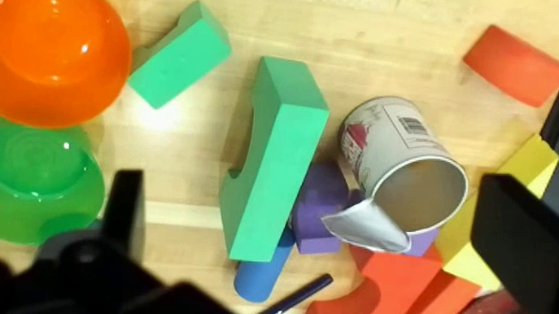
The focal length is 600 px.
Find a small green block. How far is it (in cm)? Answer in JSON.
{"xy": [181, 61], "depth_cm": 41.8}
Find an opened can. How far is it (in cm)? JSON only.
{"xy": [396, 146], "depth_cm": 43.6}
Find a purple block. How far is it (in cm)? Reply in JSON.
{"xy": [320, 212], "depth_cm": 48.2}
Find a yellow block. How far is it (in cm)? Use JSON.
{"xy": [473, 239], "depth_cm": 16.3}
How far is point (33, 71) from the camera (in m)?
0.437
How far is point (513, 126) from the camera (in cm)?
52.2
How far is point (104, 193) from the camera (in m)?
0.510
